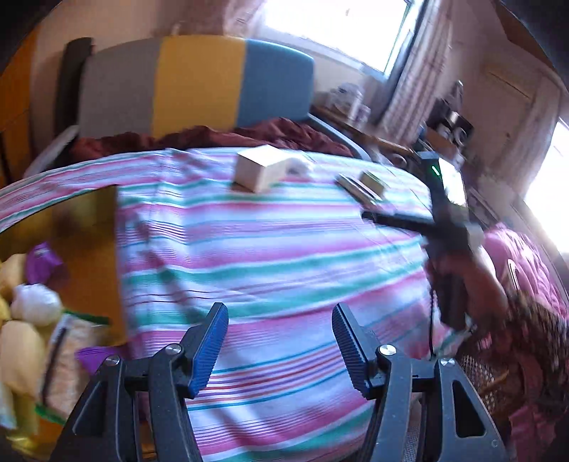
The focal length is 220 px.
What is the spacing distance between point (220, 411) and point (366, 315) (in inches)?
7.03

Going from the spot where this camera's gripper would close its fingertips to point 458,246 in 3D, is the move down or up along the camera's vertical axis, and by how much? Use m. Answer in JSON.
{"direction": "up", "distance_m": 0.037}

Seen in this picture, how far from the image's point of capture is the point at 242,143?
18.90 inches

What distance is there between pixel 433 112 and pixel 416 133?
69.0 cm

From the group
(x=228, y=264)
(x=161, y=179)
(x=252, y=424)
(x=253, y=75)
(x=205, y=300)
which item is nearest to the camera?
(x=252, y=424)

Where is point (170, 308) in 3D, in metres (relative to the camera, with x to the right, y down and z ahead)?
(-0.099, 0.055, 0.176)

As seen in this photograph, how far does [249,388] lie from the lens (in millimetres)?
147

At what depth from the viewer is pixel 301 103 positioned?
0.913m

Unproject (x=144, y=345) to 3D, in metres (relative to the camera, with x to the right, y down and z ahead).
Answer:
(-0.113, 0.082, 0.144)

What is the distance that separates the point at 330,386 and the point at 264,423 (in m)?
0.066

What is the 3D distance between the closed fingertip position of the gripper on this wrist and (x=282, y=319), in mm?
76

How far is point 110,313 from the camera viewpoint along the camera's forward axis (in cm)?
15.7

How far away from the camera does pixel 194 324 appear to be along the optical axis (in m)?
0.172

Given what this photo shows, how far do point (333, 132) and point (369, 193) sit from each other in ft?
1.895

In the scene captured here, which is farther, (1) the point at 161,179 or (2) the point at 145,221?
(1) the point at 161,179

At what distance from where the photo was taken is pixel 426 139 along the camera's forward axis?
1.681 metres

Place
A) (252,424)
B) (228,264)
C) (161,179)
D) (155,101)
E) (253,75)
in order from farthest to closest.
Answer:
(253,75), (155,101), (161,179), (228,264), (252,424)

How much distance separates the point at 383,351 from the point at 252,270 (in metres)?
0.176

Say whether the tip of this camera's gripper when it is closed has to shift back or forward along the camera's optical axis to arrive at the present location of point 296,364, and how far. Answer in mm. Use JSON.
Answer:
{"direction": "forward", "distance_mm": 39}

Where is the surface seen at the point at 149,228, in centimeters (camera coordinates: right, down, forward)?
(-15.6, -2.4, 23.0)

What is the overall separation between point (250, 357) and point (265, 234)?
0.513 ft

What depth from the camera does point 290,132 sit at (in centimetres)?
66.1

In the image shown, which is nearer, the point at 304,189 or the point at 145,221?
the point at 145,221

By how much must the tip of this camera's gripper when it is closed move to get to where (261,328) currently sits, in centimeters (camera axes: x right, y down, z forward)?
(-1.6, 3.8, 5.7)

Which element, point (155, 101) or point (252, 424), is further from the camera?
point (155, 101)

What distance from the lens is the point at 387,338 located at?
0.209 metres

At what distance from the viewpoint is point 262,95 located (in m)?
0.814
